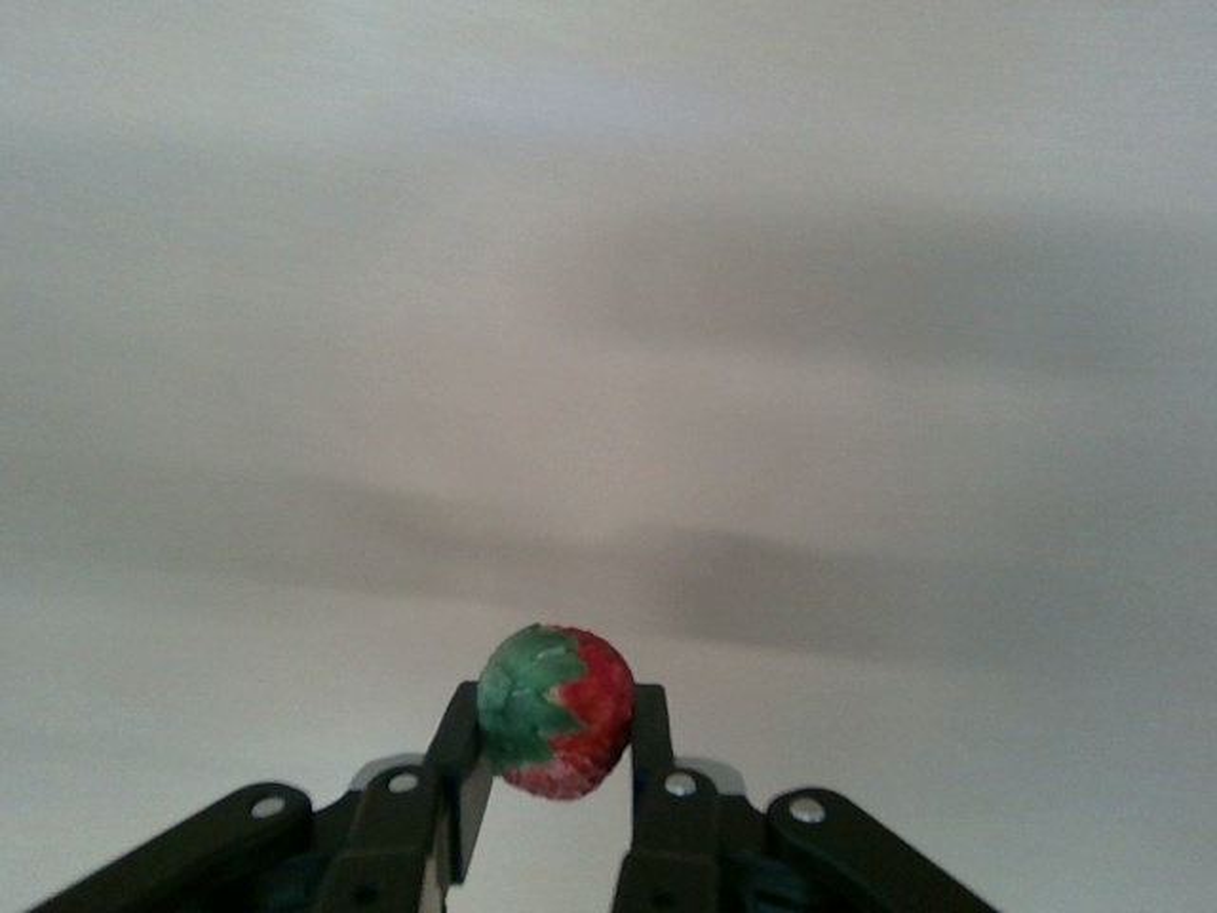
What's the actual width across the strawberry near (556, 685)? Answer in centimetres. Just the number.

3

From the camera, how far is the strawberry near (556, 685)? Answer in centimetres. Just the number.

14

